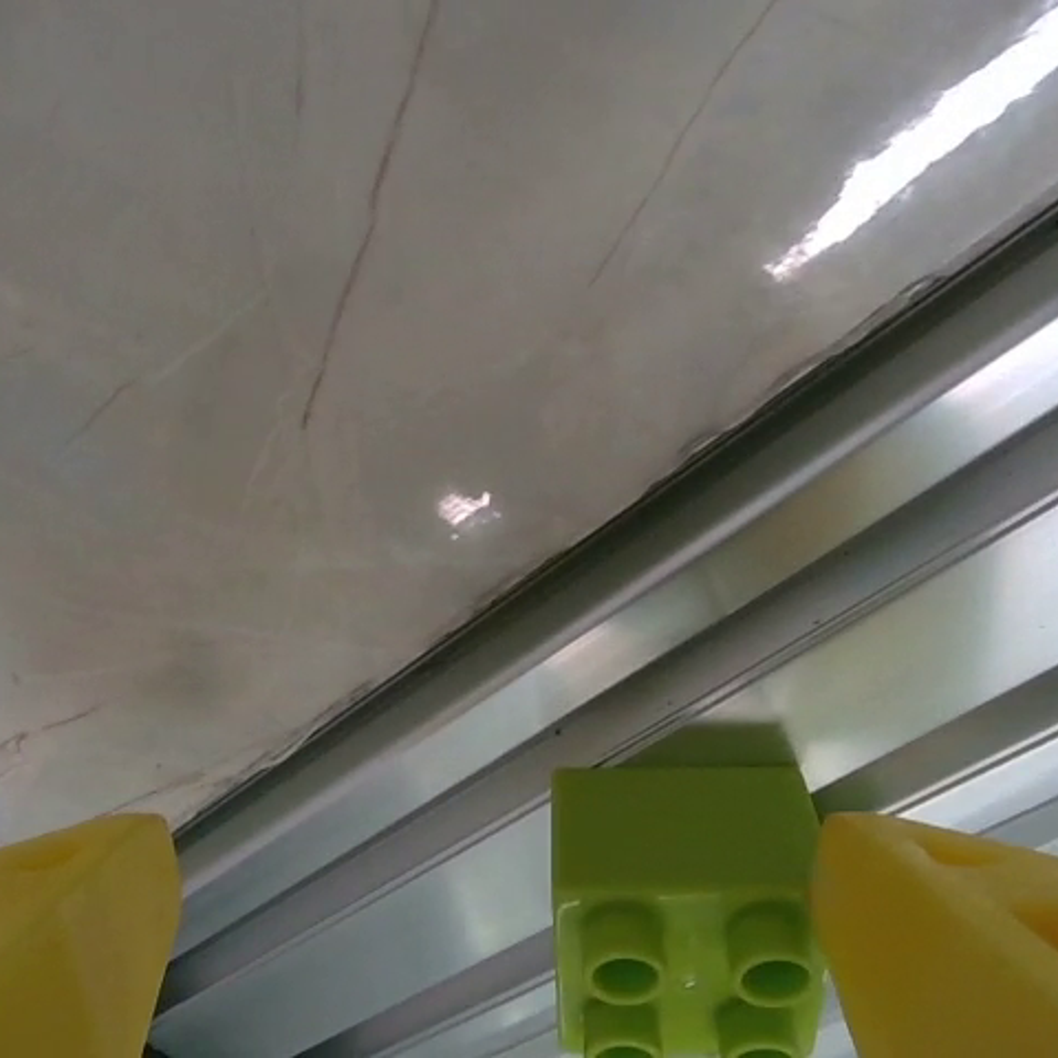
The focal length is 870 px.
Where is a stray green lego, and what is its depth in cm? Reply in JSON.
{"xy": [686, 904], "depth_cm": 9.6}
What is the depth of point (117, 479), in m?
0.09
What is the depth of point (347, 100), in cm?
7.4
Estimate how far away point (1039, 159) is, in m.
0.07
